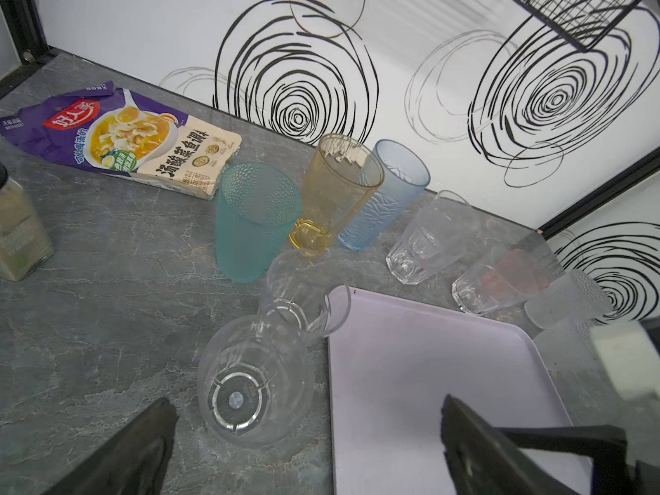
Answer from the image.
<question>How far away from the fingertips is the soup packet, in cm? Roughly is fine.</question>
<answer>42cm in a straight line.</answer>
<question>Still short of the pale lavender tray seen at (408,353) after the jaws advance 30cm straight ahead?</question>
<answer>Nope.</answer>
<question>Give the lateral move that would center the gripper on the pale lavender tray. (Unit: cm) Roughly is fine.</question>
<answer>Around 13cm right.</answer>
<question>What's the along-axis gap between the gripper tips and the teal tumbler seen at (249,248), in cm? Roughly is fine.</question>
<answer>Around 18cm forward.</answer>
<question>Operator question: is the teal tumbler seen at (249,248) on the right of the gripper?</question>
<answer>Nope.</answer>
